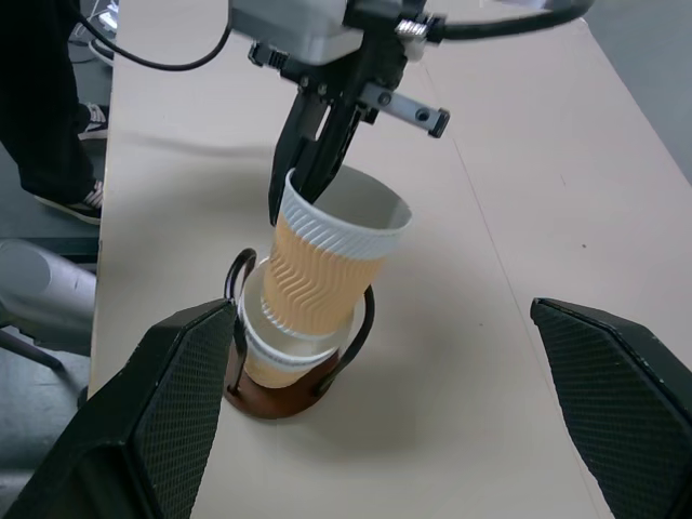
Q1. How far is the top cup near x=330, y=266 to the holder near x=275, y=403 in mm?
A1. 172 mm

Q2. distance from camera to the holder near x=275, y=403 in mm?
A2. 333 mm

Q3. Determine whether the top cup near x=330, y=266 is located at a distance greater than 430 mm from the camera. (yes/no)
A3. no

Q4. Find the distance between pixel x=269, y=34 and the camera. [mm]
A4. 144 mm

